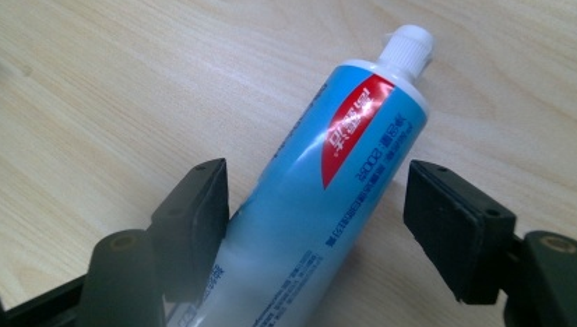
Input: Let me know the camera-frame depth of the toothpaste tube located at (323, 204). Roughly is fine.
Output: approximately 9 centimetres
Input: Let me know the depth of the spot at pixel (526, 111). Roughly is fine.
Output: approximately 12 centimetres
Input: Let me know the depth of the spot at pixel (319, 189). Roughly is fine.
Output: approximately 9 centimetres
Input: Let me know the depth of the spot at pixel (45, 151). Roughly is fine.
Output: approximately 15 centimetres
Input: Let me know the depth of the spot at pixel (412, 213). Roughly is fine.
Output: approximately 9 centimetres
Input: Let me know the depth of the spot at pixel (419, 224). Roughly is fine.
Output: approximately 9 centimetres
